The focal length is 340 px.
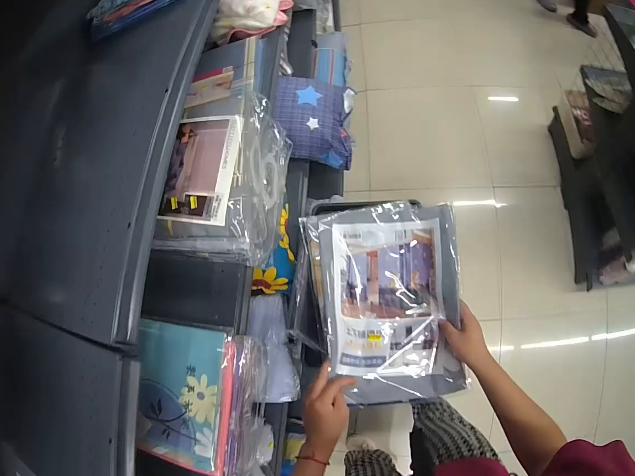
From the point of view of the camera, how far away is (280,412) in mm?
894

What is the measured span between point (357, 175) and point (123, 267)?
55.07 inches

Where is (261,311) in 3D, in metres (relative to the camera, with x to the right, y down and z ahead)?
(-0.154, 0.206, 0.919)

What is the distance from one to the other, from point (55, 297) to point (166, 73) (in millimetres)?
391

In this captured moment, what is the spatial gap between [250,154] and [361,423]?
1176 mm

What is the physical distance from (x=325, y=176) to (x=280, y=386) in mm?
890

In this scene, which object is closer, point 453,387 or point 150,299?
point 453,387

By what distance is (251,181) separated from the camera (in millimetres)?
598

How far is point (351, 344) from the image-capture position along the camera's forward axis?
21.51 inches

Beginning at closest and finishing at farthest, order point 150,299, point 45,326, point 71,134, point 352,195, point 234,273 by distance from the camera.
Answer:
1. point 45,326
2. point 71,134
3. point 234,273
4. point 150,299
5. point 352,195

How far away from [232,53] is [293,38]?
534mm

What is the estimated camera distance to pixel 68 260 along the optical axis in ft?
1.31

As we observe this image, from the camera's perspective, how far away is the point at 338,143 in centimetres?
100.6

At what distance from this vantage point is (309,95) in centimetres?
98.2

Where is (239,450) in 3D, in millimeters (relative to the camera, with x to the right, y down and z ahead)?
(-136, 413, 546)

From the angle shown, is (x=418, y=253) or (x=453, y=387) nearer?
(x=453, y=387)

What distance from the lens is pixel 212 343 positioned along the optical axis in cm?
55.5

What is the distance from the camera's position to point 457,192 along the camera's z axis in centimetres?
129.2

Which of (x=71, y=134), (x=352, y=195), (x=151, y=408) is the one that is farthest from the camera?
(x=352, y=195)

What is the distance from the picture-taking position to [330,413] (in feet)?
1.48

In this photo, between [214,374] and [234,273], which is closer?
[214,374]

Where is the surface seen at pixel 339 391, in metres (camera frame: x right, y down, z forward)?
(0.039, 0.236, 0.483)

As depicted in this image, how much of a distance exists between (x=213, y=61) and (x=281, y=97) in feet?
0.77
